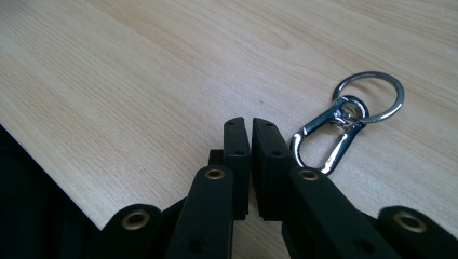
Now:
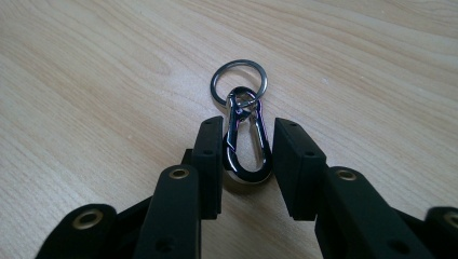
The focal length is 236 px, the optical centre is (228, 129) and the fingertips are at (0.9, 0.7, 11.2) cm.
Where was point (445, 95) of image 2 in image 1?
out of view
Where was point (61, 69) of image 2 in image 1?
[188, 44]
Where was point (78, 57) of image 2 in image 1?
[202, 34]
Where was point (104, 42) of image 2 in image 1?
[222, 20]
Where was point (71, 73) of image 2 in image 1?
[198, 47]
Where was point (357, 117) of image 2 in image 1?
out of view
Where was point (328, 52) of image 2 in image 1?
[450, 23]
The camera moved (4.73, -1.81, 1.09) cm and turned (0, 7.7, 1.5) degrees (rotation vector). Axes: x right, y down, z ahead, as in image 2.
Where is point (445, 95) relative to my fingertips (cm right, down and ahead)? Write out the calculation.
Same point in image 1: out of view, so can't triangulate
Depth by eye: about 13.1 cm
Right of the camera: about 12.2 cm
Down from the camera: about -1.9 cm
Offset = (right, down, depth) - fingertips = (12.2, -1.9, 13.1) - (0.9, 0.7, 11.2) = (11.3, -2.6, 1.9) cm
Between the fingers? no
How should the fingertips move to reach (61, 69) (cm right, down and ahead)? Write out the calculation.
Same point in image 1: (188, 44)
Lens distortion: small
Corrected for the turn = (188, 44) rotated by (0, -7.7, -1.5) degrees = (152, 43)
Disparity in x = 152 - 61 = 91 px
Pixels from centre = 152 - 228 = -76 px
Depth = (focal length * move right - pixels from centre * move ahead) / disparity = (236 * 4.73 - (-76) * 1.09) / 91 = (1116.28 - (-82.84)) / 91 = 1199.12 / 91 = 13.2 cm
Right of the camera: about -9.5 cm
Down from the camera: about -3.4 cm
Offset = (right, down, depth) - fingertips = (-9.5, -3.4, 13.2) - (0.9, 0.7, 11.2) = (-10.4, -4.1, 2.0) cm
Between the fingers? no
